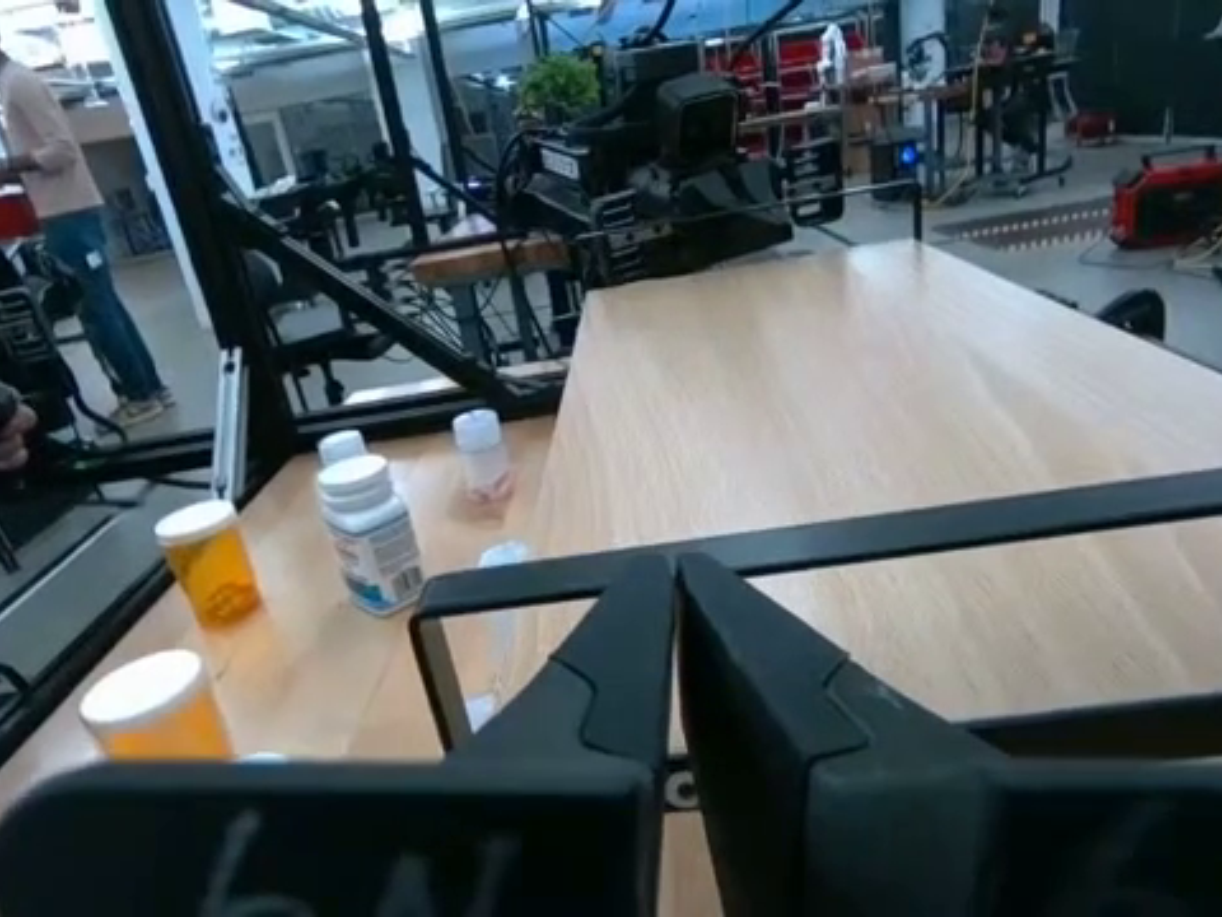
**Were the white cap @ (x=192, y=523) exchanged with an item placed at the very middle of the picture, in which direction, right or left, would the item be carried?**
left

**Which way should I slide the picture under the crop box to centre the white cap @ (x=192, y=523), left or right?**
right

